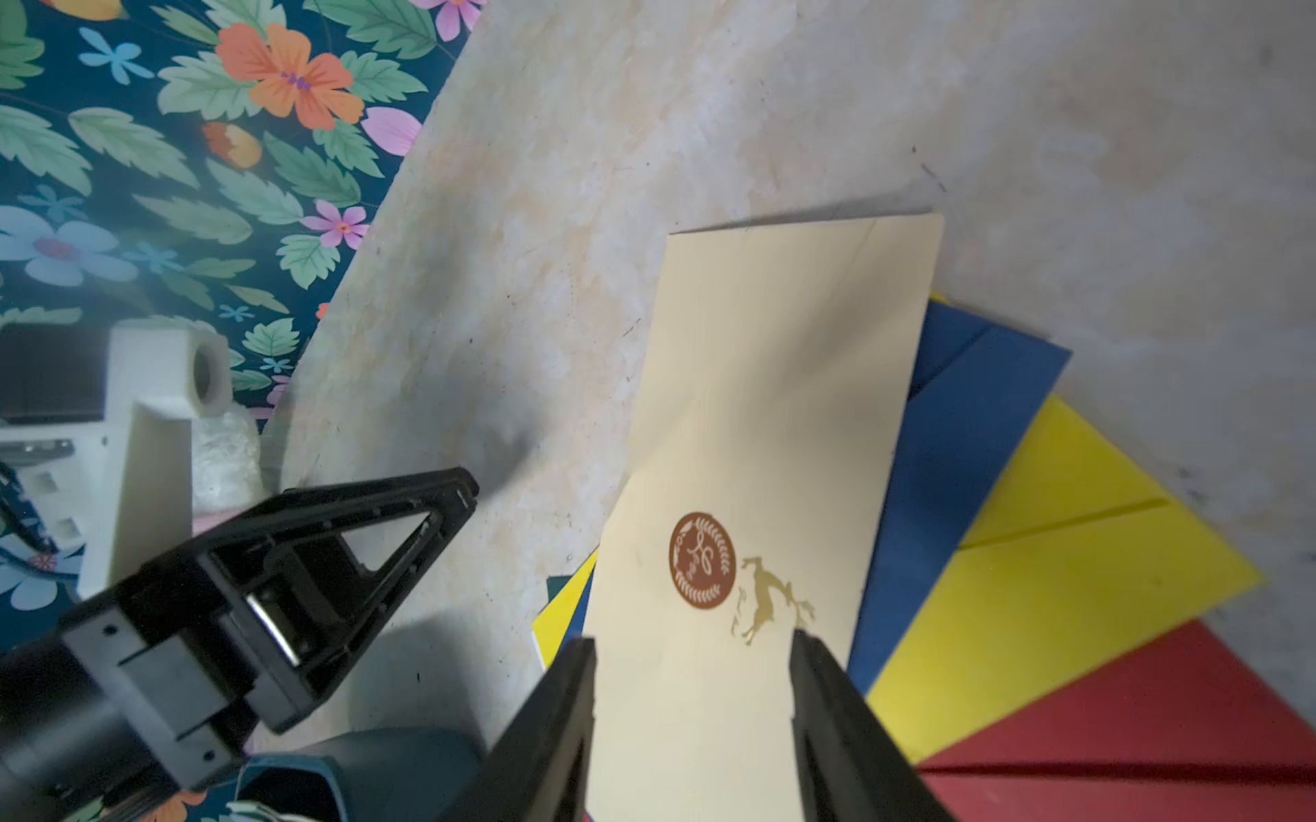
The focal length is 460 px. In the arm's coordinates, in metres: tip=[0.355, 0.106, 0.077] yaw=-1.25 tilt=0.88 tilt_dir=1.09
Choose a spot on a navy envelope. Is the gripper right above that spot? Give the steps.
Navy envelope: pixel (955, 400)
Where the gripper would land: (807, 598)
Offset right in the image ≈ 0.041 m
Offset up in the image ≈ 0.055 m
Image right, in the arm's axes = (cos(yaw), sin(yaw)) = (cos(-1.25), sin(-1.25)) = (0.315, -0.949)
Image up, in the arm's axes = (-sin(yaw), cos(yaw)) = (0.949, 0.315)
Move = offset right · image right + offset up · image up = 0.041 · (0.315, -0.949) + 0.055 · (0.949, 0.315) = (0.065, -0.022) m
Target = tip + move = (0.355, 0.106) + (0.065, -0.022) = (0.420, 0.084) m
Length of the move = √(0.065² + (-0.022)²) = 0.069 m
Lined up (within 0.02 m)? 0.069 ≥ 0.02, so no
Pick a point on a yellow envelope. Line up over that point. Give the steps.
Yellow envelope: pixel (1053, 554)
Where the gripper would land: (807, 598)
Offset right in the image ≈ 0.060 m
Offset up in the image ≈ 0.019 m
Image right, in the arm's axes = (cos(yaw), sin(yaw)) = (cos(-1.25), sin(-1.25)) = (0.315, -0.949)
Image up, in the arm's axes = (-sin(yaw), cos(yaw)) = (0.949, 0.315)
Move = offset right · image right + offset up · image up = 0.060 · (0.315, -0.949) + 0.019 · (0.949, 0.315) = (0.037, -0.051) m
Target = tip + move = (0.355, 0.106) + (0.037, -0.051) = (0.392, 0.055) m
Length of the move = √(0.037² + (-0.051)²) = 0.063 m
Lined up to begin with (within 0.02 m)? 0.063 ≥ 0.02, so no
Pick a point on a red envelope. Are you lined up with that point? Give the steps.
Red envelope: pixel (1138, 711)
Where the gripper would land: (807, 598)
Offset right in the image ≈ 0.072 m
Offset up in the image ≈ -0.010 m
Image right, in the arm's axes = (cos(yaw), sin(yaw)) = (cos(-1.25), sin(-1.25)) = (0.315, -0.949)
Image up, in the arm's axes = (-sin(yaw), cos(yaw)) = (0.949, 0.315)
Move = offset right · image right + offset up · image up = 0.072 · (0.315, -0.949) + (-0.010) · (0.949, 0.315) = (0.013, -0.071) m
Target = tip + move = (0.355, 0.106) + (0.013, -0.071) = (0.368, 0.035) m
Length of the move = √(0.013² + (-0.071)²) = 0.072 m
Lined up (within 0.02 m)? 0.072 ≥ 0.02, so no
